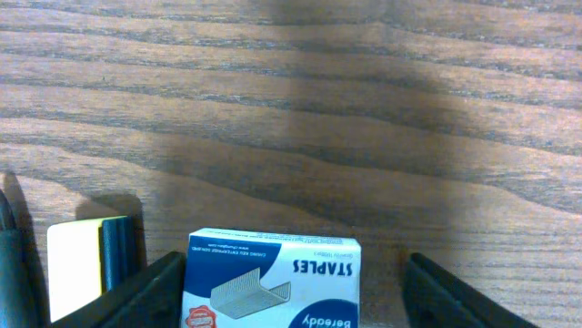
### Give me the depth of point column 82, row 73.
105 millimeters.

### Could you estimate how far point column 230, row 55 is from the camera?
102 millimeters.

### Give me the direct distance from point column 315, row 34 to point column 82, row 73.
85 millimeters.

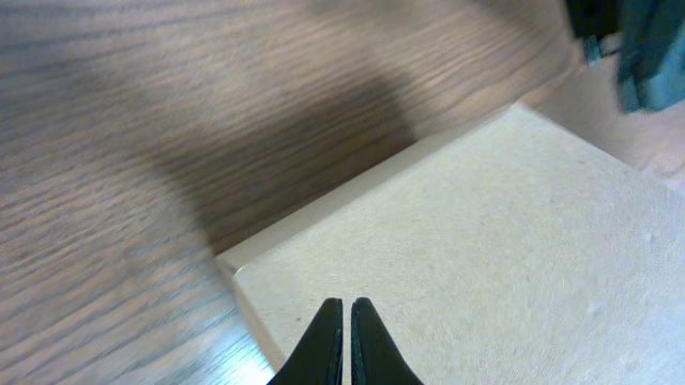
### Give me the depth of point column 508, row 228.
175 millimeters.

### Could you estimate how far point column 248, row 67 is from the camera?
246 millimeters.

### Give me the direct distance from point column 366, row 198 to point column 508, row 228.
74 millimeters.

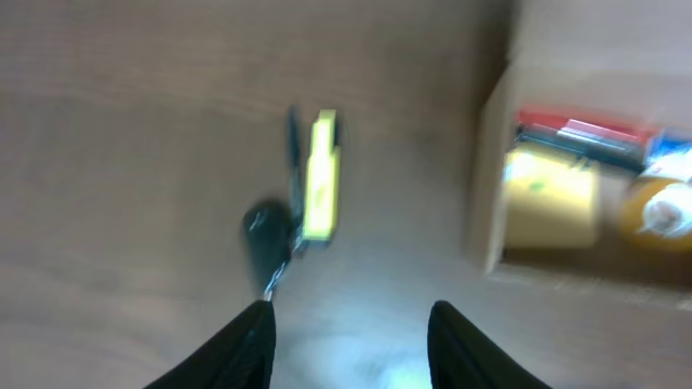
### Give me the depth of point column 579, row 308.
285 millimeters.

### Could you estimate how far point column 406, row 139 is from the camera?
323 millimeters.

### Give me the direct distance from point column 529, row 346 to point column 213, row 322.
285 millimeters.

